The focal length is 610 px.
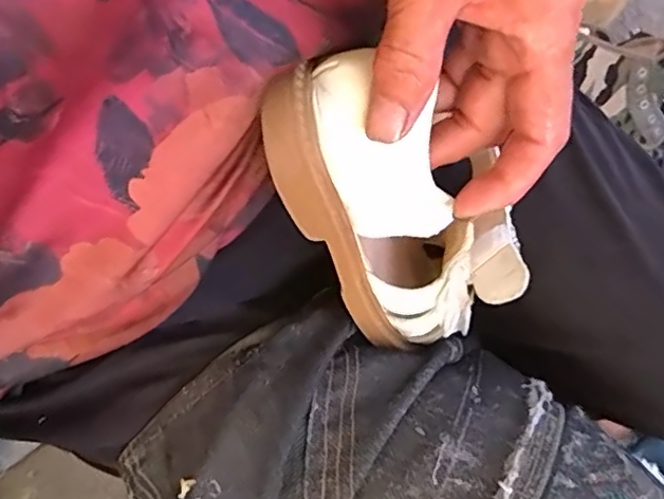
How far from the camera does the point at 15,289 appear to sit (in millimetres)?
209

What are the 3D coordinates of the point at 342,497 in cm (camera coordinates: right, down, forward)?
(0.4, 10.7, 26.4)

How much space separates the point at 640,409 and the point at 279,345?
183mm

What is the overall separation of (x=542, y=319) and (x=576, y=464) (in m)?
0.082

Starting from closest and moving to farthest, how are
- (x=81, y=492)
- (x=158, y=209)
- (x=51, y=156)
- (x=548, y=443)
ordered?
(x=51, y=156), (x=158, y=209), (x=548, y=443), (x=81, y=492)

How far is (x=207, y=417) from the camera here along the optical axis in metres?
0.280

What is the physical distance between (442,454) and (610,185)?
15.6 cm

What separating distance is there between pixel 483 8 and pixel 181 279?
162 millimetres

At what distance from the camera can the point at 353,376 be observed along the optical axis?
283 millimetres

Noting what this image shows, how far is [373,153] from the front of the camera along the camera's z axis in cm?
22.5

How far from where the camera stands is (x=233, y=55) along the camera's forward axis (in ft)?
0.661

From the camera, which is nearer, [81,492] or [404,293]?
[404,293]

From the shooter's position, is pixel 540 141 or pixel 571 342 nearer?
pixel 540 141

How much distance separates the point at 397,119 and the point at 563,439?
164mm

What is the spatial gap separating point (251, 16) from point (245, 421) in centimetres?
16.7

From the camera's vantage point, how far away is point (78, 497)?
0.694m

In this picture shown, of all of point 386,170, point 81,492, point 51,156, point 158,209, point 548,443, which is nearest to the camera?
point 51,156

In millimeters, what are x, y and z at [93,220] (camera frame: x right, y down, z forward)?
(-79, -10, 203)

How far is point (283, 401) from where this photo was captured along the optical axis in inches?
10.70

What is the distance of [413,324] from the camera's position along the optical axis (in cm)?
29.9

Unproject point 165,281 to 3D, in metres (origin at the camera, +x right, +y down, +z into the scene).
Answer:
(-0.071, 0.014, 0.261)

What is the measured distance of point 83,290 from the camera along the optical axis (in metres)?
0.219

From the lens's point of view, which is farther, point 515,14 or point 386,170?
point 386,170
